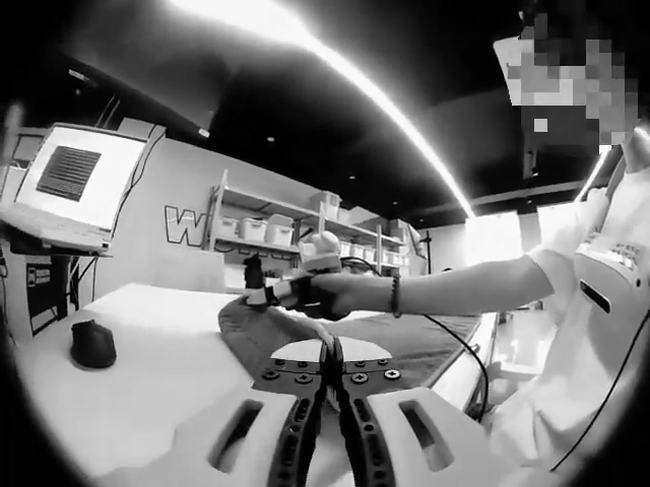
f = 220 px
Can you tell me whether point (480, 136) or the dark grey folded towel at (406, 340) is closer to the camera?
That's the dark grey folded towel at (406, 340).
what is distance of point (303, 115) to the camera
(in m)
Point (303, 115) sits about 2.22 meters away.
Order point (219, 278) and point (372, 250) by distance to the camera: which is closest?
Point (219, 278) sits closer.
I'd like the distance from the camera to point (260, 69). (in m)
Looks like 1.51 meters.
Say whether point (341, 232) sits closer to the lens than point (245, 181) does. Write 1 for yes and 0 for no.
0
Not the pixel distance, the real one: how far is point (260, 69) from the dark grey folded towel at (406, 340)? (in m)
Looks like 2.35 meters.
